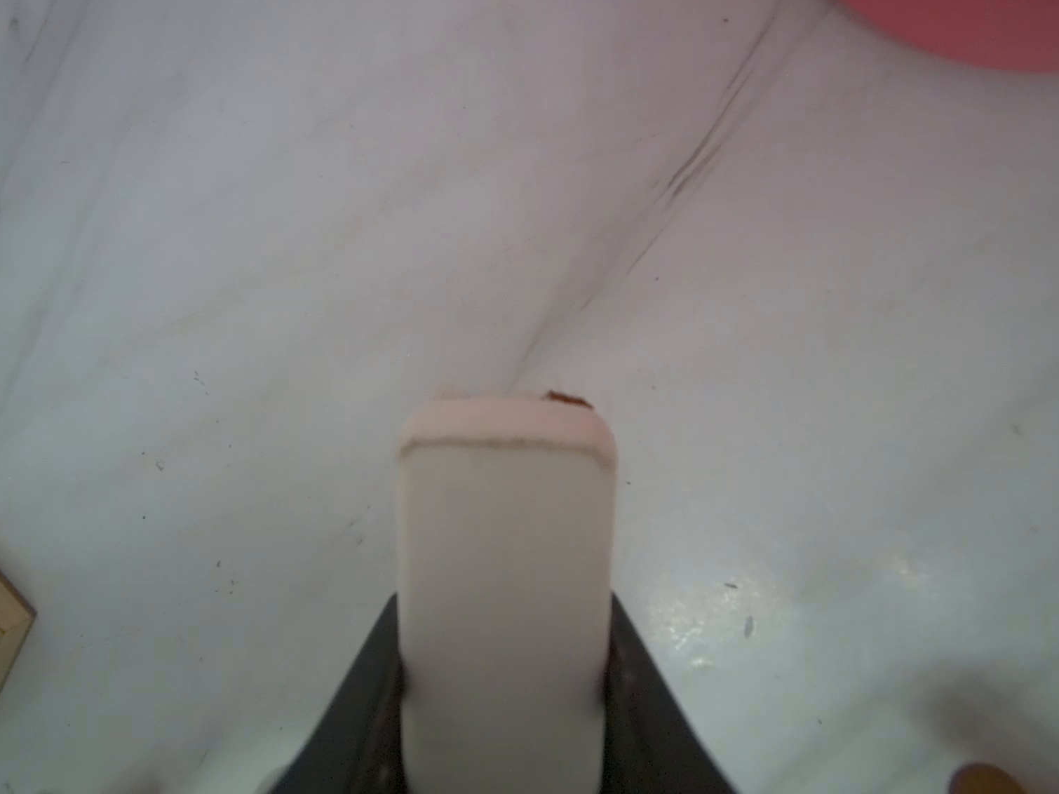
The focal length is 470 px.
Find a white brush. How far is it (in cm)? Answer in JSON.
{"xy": [501, 585], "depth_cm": 6.6}
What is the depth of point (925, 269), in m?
0.138
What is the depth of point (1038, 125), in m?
0.128
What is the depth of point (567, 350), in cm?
16.8
